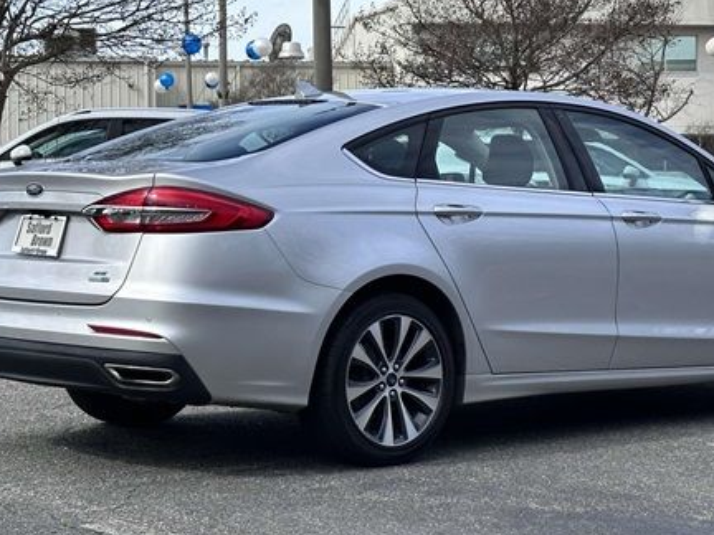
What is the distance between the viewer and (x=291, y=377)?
596 cm

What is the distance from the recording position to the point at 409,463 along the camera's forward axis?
636 centimetres

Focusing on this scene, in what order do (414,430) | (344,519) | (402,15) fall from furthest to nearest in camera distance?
(402,15) → (414,430) → (344,519)

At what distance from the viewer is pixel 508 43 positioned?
23956 millimetres

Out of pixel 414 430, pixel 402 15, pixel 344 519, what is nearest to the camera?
pixel 344 519

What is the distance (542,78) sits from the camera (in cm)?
2442

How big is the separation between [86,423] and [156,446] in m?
0.68

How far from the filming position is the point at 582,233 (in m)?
6.89

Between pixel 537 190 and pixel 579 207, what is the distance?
0.21 m

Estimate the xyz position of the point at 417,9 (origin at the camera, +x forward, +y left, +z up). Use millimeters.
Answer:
(26682, -1031, 4427)

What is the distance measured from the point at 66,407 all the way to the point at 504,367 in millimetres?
2388

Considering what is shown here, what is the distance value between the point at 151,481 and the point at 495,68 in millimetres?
18613

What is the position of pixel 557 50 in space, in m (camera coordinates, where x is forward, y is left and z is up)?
(24.06, -3.11, 3.37)

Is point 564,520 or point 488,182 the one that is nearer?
point 564,520

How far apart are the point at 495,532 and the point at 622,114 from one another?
2.83 metres

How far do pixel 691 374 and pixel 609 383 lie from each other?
0.52 m

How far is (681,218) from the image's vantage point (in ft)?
23.9

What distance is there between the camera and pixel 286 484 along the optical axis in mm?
5939

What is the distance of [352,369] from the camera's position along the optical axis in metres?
6.16

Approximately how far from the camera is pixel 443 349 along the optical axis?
6389 mm

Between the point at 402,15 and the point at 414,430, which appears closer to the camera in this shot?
the point at 414,430

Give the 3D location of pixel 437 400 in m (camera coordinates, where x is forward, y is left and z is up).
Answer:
(6.40, -0.33, -0.54)
